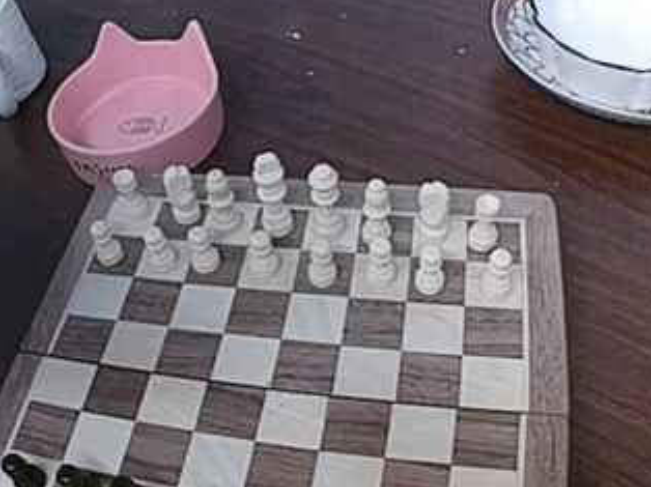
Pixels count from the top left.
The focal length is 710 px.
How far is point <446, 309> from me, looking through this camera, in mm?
361mm

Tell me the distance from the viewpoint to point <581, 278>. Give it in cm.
39.7cm

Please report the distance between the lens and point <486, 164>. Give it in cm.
46.0cm

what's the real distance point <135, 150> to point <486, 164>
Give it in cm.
23.0cm

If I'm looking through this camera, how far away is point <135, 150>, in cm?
43.8cm

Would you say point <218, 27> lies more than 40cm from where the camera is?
yes

